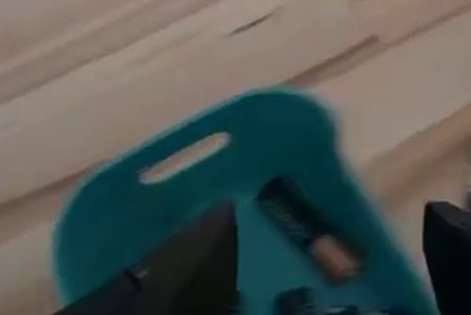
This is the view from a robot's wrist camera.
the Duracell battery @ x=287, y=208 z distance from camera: 21.5 centimetres
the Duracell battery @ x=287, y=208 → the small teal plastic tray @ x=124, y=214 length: 6.4 centimetres
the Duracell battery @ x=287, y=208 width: 1.6 centimetres
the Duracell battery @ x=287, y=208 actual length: 5.0 centimetres
